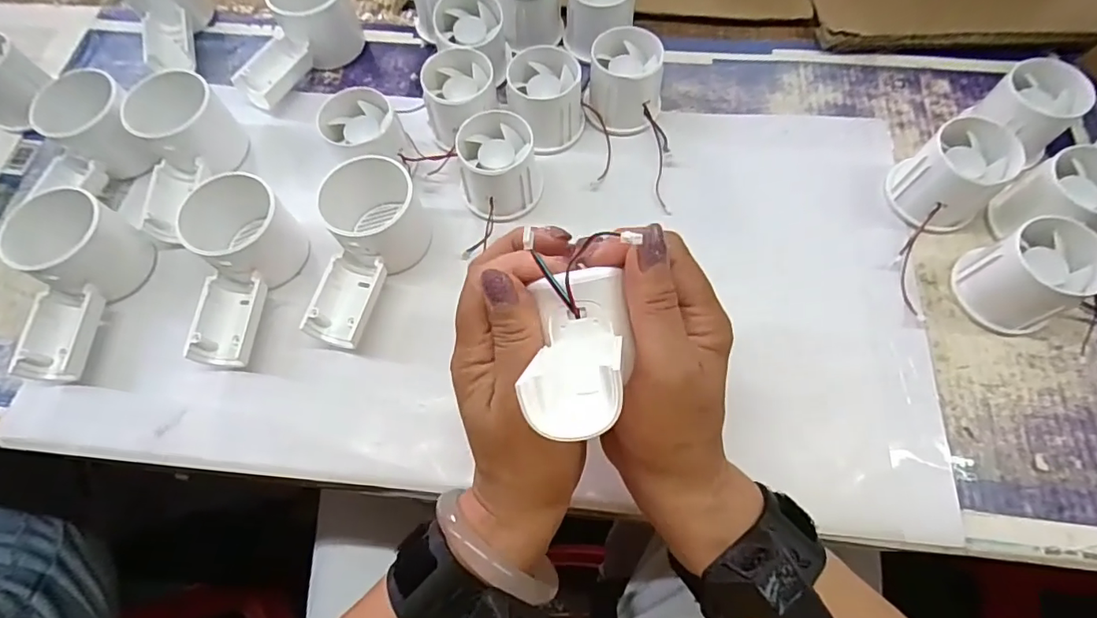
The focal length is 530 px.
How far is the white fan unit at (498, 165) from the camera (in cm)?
36.3
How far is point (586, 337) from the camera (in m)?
0.18
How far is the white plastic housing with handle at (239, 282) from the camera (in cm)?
33.9
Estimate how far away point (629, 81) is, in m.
0.36
